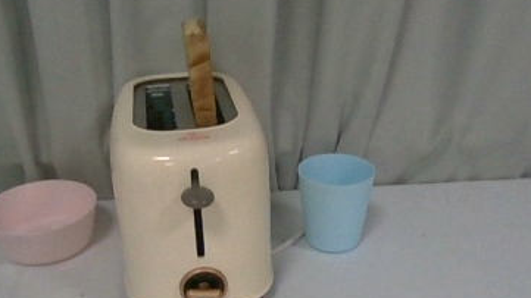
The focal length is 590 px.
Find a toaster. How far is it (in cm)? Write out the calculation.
Location: (190, 184)
Opposite edges: (115, 199), (267, 186)
Size in pixels = √((267 − 115)² + (199 − 186)²) = 153 px
Physical size ≈ 12.2 cm
Distance = focal length × physical size / size in pixels = 590 × 12.2 / 153 = 47.0 cm
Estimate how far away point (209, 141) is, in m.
0.447
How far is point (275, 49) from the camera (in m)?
0.607
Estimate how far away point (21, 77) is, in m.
0.617
